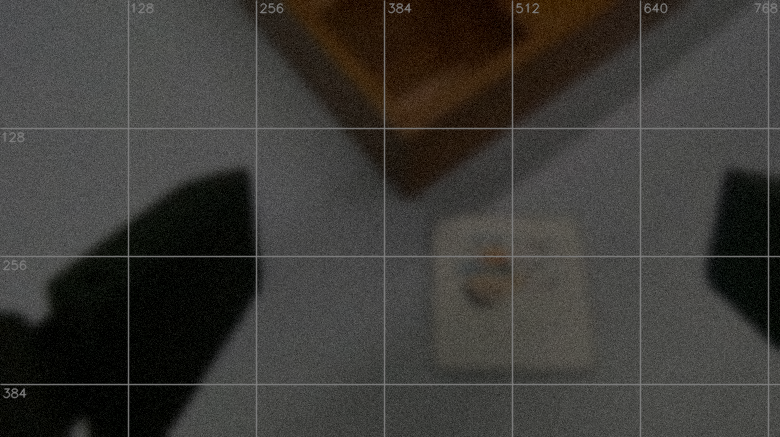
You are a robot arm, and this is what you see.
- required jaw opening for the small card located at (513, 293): 6 cm.
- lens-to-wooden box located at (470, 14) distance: 20 cm.
